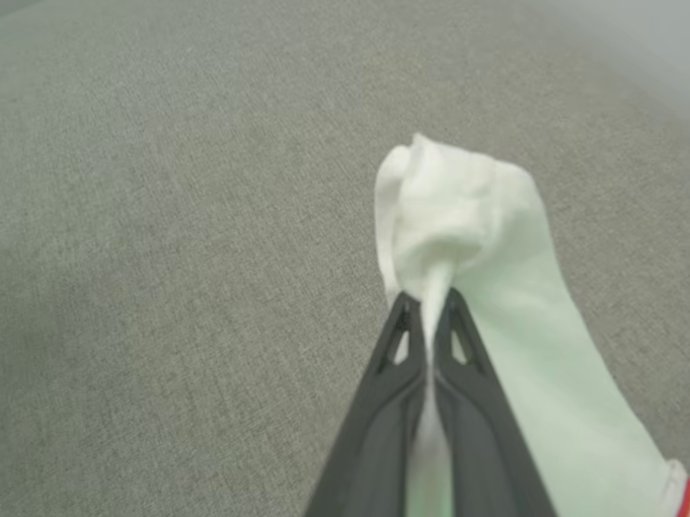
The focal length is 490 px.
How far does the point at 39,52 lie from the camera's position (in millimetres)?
405

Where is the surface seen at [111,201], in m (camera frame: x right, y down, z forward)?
(-0.131, -0.032, 0.298)

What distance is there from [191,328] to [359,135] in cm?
14.8

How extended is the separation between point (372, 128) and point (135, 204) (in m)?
0.143

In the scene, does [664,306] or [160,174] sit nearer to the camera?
[664,306]

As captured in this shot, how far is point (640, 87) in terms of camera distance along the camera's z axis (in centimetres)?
32.6

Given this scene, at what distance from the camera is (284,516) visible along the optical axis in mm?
191

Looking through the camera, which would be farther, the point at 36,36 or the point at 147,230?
the point at 36,36

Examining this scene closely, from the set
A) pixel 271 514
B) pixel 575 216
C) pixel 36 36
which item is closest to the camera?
pixel 271 514

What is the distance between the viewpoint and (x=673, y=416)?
186mm

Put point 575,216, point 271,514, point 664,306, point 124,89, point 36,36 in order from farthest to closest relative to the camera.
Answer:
1. point 36,36
2. point 124,89
3. point 575,216
4. point 664,306
5. point 271,514

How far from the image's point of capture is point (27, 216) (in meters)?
0.307

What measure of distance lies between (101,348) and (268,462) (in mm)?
104

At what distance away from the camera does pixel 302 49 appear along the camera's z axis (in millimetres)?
358

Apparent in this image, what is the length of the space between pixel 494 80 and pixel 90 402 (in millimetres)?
303

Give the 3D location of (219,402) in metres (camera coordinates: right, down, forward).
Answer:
(-0.054, 0.063, 0.221)

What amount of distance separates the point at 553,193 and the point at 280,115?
176 millimetres

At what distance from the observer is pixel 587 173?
0.270 meters

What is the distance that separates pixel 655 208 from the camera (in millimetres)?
251

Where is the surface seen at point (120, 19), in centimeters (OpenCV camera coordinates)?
(-17.5, -19.0, 41.4)

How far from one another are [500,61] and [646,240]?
0.571 feet

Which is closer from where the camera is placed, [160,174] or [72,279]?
[72,279]

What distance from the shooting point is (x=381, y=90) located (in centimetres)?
32.4
